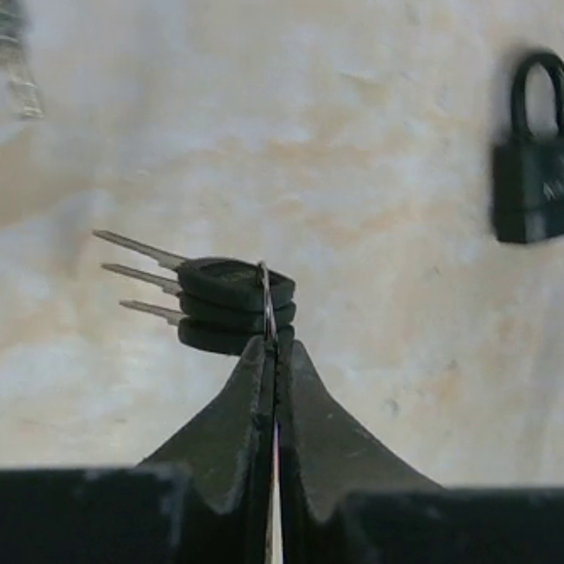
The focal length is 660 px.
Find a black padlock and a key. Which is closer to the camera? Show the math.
Black padlock: pixel (542, 195), depth ≈ 30.7 cm
Key: pixel (222, 280), depth ≈ 17.1 cm
Depths: 17.1 < 30.7
Closer: key
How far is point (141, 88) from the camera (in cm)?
21.8
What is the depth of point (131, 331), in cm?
23.3
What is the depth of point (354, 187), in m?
0.28
